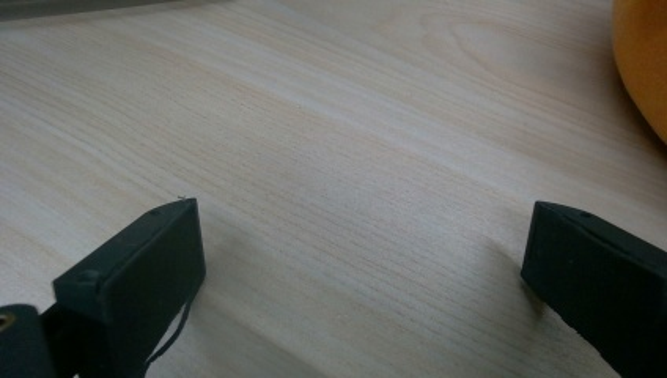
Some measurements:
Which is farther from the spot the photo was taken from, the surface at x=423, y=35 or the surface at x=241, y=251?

surface at x=423, y=35

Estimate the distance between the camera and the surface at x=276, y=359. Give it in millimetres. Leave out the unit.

89

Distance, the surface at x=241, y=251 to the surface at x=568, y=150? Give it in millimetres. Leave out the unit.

118

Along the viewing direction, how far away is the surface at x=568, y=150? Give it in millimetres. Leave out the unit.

121

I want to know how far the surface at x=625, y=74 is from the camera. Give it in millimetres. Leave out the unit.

118

